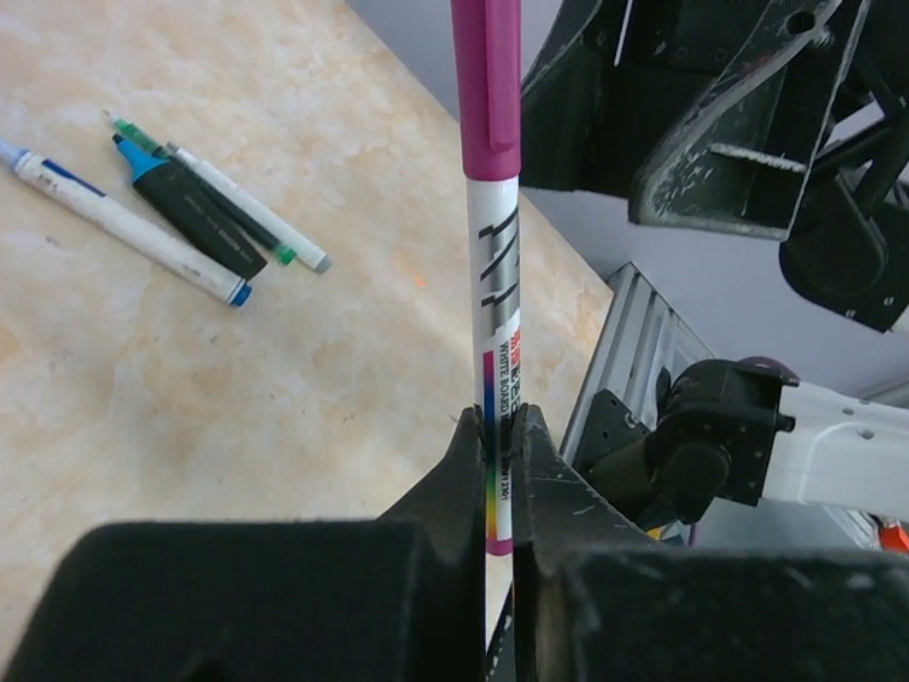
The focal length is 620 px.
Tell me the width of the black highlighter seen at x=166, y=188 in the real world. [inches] 1.0 inches
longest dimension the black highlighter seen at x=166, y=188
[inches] 3.9 inches
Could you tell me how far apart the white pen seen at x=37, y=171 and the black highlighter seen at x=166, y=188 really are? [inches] 2.2 inches
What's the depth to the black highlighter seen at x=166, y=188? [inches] 12.7 inches
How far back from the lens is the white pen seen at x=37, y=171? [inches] 11.1 inches
